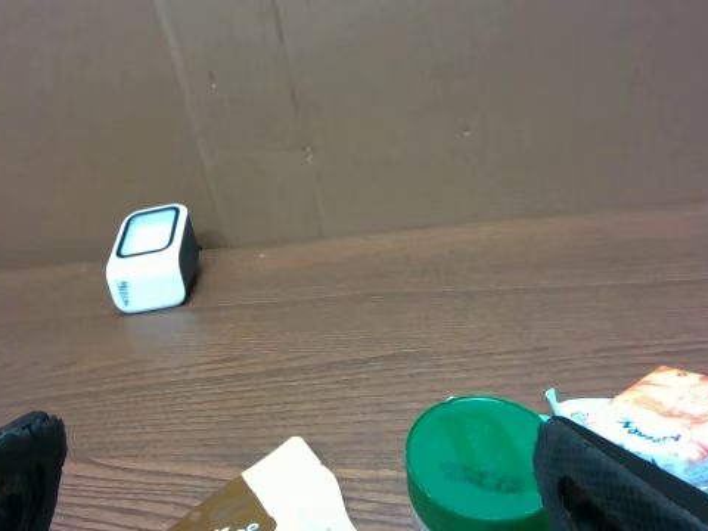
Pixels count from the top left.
The scanner at 152,258: how wide? (Unit: centimeters) Return JSON.
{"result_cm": 11.9}

I need to know which of the jar lid at 475,457 and the scanner at 152,258 is farther from the camera. Return JSON.
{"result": "scanner"}

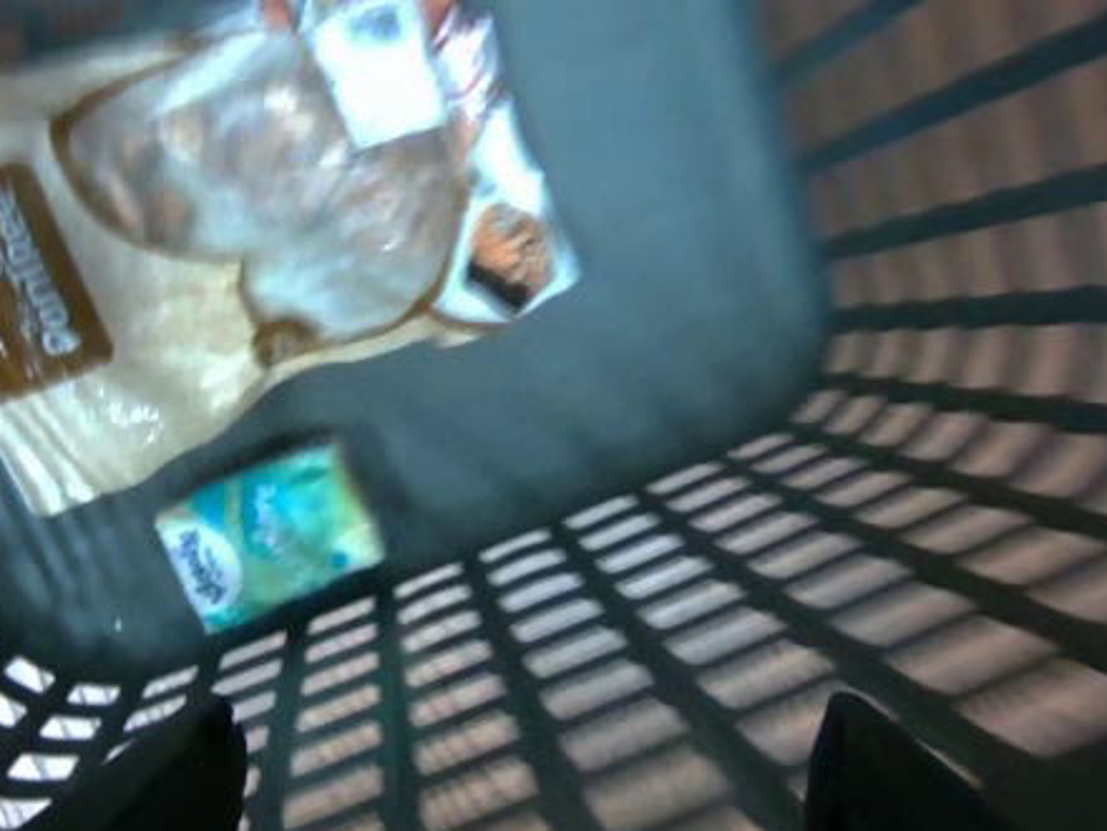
The teal pack at 272,535: how wide? (Unit: centimeters) Return JSON.
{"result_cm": 7.3}

